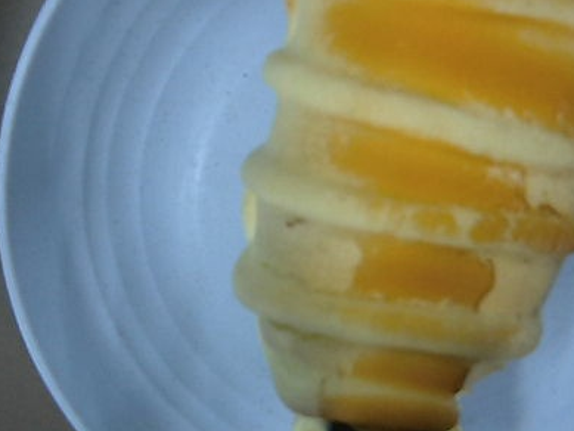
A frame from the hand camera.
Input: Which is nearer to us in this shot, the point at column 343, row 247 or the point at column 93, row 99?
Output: the point at column 343, row 247
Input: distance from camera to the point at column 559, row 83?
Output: 10.6 centimeters
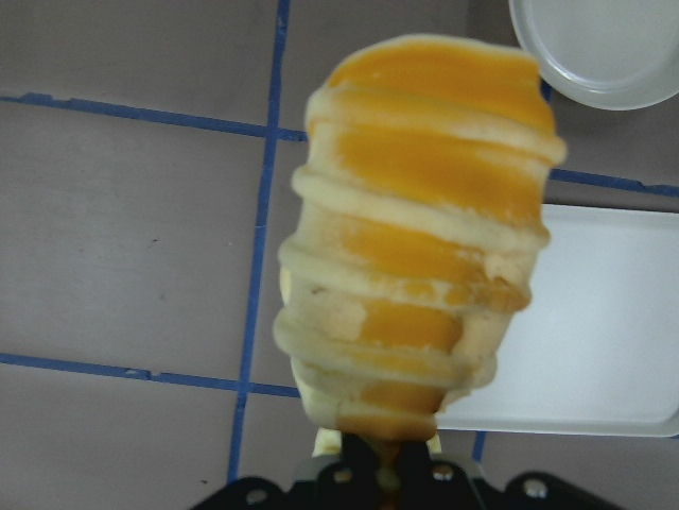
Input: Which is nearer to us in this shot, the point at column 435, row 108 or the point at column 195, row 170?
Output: the point at column 435, row 108
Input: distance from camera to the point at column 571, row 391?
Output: 48.7 centimeters
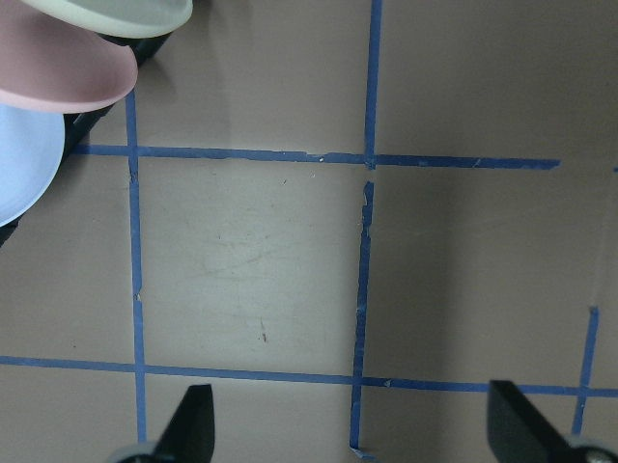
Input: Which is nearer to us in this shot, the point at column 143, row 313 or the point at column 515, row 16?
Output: the point at column 515, row 16
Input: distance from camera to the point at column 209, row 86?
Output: 44.1 centimeters
